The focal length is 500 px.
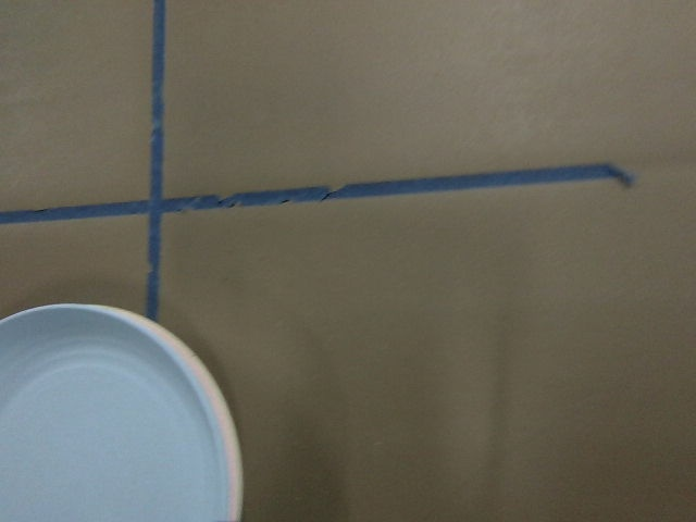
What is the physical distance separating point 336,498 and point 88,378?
0.185 m

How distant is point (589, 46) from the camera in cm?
32.8

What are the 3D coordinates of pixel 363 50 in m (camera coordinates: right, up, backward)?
(0.010, 0.147, -0.354)

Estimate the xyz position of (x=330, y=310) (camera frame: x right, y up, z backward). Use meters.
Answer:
(-0.013, -0.034, -0.334)

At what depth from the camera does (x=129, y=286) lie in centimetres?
35.9

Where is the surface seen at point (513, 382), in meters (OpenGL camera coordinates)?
(0.102, -0.076, -0.311)

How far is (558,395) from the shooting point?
0.305 metres

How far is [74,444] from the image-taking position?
1.107ft

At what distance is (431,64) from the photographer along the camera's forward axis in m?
0.344

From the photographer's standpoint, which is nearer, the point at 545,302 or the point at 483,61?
the point at 545,302

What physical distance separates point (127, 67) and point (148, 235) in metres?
0.133

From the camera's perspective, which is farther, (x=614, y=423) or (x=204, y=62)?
(x=204, y=62)

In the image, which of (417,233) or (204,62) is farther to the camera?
(204,62)

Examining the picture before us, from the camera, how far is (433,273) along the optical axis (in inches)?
12.86

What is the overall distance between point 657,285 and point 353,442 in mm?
210

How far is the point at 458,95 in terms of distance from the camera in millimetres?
338

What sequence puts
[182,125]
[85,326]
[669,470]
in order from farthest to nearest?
[182,125], [85,326], [669,470]

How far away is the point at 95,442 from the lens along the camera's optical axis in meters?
0.335

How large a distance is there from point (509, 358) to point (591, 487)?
87mm

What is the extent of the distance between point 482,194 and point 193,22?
9.88 inches

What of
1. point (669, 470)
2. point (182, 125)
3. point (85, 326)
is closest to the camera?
point (669, 470)

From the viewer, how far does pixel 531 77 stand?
0.331 meters

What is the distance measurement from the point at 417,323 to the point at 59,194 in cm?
28.3
